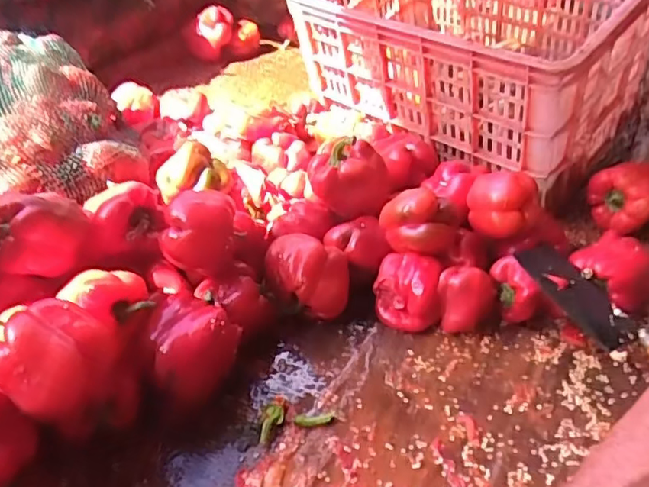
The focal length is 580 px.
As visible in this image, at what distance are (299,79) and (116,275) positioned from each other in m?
0.908

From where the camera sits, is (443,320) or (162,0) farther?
(162,0)

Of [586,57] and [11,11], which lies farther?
[11,11]

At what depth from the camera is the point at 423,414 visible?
63.6cm

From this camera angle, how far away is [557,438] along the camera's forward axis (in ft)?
1.992

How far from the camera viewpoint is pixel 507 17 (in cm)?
112.9

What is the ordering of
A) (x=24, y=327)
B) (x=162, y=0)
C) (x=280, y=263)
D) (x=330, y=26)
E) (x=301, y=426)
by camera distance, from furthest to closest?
(x=162, y=0), (x=330, y=26), (x=280, y=263), (x=301, y=426), (x=24, y=327)

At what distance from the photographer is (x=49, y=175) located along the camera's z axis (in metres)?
0.671

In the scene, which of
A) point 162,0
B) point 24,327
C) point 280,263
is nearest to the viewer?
point 24,327

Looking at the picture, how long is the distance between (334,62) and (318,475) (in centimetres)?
65.4

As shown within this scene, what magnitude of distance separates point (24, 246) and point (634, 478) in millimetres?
557

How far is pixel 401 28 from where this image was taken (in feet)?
2.547

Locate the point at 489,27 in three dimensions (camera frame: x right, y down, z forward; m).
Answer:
(0.340, -0.445, 1.193)

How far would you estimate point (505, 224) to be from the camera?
2.437 ft

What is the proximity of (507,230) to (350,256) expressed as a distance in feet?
0.677

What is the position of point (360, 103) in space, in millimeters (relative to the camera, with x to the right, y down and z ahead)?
(62, -245, 1011)

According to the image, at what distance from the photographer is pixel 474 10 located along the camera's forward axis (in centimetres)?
138.1

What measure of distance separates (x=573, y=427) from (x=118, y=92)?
1004 mm

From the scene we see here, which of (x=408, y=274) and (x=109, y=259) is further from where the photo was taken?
(x=408, y=274)

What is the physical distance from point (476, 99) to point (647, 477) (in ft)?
2.049

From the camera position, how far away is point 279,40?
142.8cm

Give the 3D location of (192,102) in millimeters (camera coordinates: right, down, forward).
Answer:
(-257, -273, 1122)

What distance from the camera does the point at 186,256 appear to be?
2.119 feet
